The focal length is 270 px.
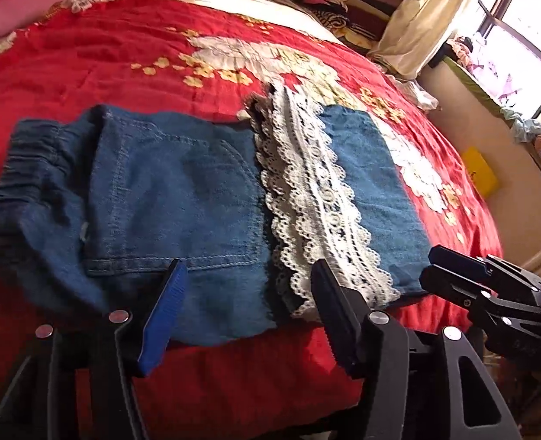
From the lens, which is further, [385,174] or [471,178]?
[471,178]

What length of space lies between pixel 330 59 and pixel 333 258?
528mm

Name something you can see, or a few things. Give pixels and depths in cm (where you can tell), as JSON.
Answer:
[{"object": "white lace hem band", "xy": [312, 202]}, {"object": "red floral bedspread", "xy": [109, 54], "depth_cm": 23.8}, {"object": "elastic waistband", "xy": [27, 180], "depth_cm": 9.2}]

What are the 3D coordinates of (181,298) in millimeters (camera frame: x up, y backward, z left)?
(-33, -103, 36)

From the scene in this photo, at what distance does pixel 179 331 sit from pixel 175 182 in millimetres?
86

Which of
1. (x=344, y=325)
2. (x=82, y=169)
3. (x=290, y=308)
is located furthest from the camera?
(x=290, y=308)

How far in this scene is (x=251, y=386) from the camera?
14.5 cm

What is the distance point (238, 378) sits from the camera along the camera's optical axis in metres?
0.143

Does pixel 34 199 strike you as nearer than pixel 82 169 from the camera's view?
Yes

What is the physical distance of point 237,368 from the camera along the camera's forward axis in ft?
0.475

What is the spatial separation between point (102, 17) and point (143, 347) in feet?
1.781

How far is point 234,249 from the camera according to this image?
0.513 ft

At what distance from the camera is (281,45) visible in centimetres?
46.2

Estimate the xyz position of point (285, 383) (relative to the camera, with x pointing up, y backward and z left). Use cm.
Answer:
(-11.0, -15.4, -1.2)

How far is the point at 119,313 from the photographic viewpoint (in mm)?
73

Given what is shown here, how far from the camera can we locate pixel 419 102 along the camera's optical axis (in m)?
1.282

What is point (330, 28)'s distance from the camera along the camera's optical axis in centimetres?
133.6

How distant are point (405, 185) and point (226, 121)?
22.9cm
